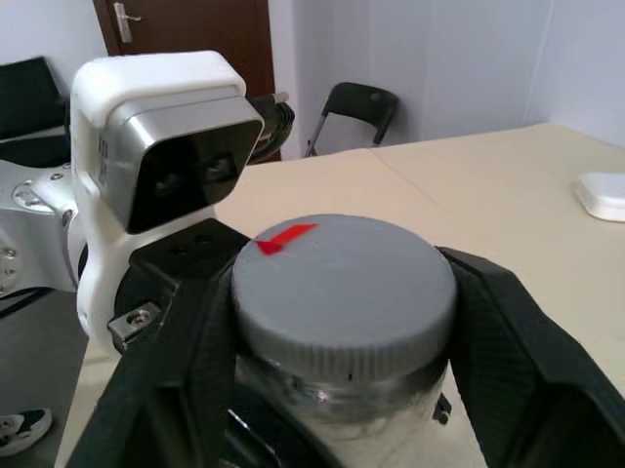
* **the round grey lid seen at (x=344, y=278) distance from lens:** 0.08 m
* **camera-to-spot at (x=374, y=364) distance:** 0.07 m
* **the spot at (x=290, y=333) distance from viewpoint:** 0.07 m
